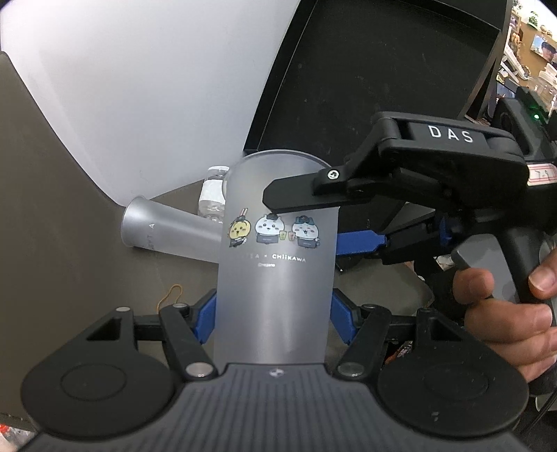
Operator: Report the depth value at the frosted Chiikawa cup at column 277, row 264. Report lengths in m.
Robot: 0.113
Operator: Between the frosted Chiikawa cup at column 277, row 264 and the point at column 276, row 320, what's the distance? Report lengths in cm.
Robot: 2.4
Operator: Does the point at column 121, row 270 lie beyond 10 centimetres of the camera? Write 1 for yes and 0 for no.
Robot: 1
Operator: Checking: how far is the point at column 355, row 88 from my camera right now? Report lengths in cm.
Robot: 30.0
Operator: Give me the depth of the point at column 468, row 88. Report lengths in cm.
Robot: 17.7
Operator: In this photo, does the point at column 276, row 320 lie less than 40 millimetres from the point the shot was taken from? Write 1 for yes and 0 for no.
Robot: 0
